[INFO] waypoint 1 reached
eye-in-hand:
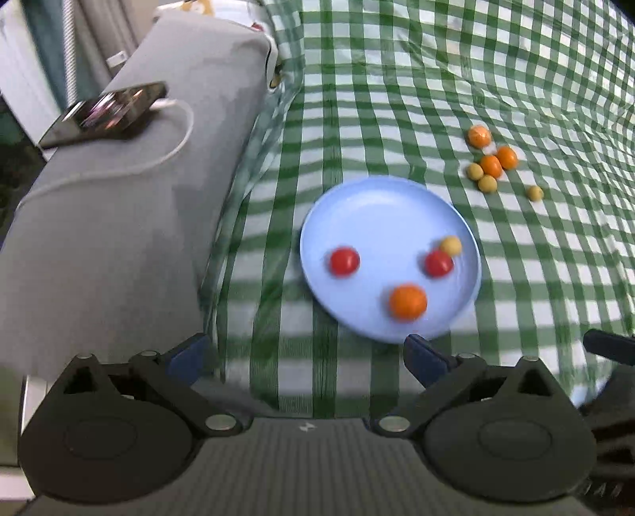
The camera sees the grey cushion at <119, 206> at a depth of 18.5 centimeters.
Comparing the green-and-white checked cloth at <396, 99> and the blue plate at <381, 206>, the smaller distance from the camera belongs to the blue plate.
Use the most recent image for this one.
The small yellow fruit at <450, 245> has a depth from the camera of 29.7 centimeters.
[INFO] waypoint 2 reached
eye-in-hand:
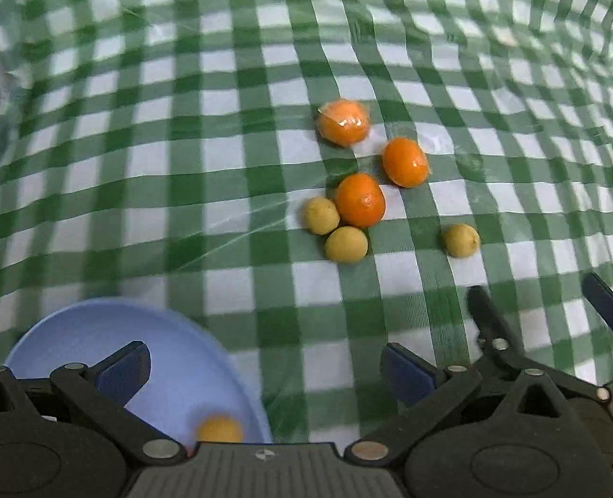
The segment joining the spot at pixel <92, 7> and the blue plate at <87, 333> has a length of 35.1 centimeters.
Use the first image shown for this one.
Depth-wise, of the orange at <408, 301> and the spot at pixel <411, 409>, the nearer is the spot at pixel <411, 409>.
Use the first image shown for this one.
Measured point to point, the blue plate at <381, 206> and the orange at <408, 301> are 12.8 centimeters apart.
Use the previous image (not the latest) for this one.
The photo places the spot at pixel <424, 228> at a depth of 32.3 centimeters.
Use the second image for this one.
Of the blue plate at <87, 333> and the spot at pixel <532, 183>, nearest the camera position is the blue plate at <87, 333>.
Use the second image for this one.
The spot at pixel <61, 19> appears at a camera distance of 26.8 centimeters.
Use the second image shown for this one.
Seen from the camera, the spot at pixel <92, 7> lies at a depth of 27.3 centimeters.
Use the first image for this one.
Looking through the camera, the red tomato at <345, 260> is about 28.8 centimeters away.
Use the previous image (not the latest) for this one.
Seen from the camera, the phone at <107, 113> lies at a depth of 20.2 centimeters.
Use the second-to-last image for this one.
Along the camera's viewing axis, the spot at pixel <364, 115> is 43.1 centimeters out.
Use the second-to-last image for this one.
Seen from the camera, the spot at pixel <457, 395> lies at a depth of 6.8 centimeters.
